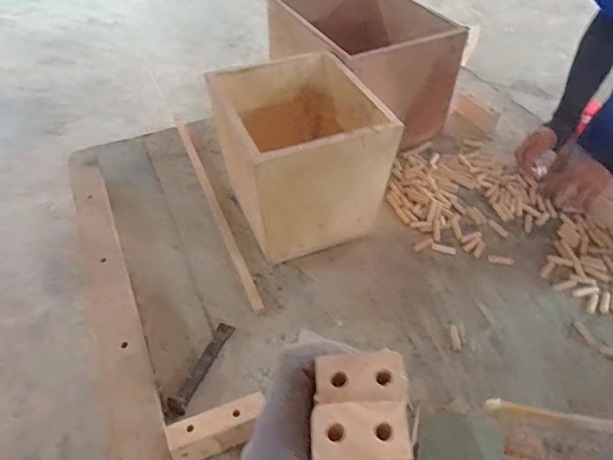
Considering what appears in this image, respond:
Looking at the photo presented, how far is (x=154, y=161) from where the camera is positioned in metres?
1.014

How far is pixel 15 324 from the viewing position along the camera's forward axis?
5.546ft

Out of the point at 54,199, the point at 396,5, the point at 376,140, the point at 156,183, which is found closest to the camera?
the point at 376,140

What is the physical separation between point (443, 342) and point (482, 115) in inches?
23.83

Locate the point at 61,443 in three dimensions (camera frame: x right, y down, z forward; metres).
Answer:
(-0.684, 0.596, 1.344)

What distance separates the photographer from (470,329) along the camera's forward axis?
71.5cm

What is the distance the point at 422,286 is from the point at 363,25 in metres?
0.649

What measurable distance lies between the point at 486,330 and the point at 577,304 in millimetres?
163

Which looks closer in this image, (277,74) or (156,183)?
(277,74)

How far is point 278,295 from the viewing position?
76.2 cm

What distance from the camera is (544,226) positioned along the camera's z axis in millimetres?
865

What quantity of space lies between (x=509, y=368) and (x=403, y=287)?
195 mm

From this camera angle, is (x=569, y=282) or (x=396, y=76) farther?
(x=396, y=76)

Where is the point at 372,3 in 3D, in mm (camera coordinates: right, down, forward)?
(150, -519, 1101)

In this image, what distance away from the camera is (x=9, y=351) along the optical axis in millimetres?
1637

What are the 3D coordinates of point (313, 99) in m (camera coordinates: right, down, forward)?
(0.013, -0.235, 0.869)

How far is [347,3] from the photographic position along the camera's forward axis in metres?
1.100

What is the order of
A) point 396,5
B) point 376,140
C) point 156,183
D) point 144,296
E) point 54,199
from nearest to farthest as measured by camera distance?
1. point 376,140
2. point 144,296
3. point 156,183
4. point 396,5
5. point 54,199

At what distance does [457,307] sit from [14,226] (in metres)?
1.909

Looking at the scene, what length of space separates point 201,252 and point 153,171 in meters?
0.261

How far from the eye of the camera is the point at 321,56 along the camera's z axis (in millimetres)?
846

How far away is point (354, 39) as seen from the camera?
3.623 feet

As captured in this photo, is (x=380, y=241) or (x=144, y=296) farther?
(x=380, y=241)
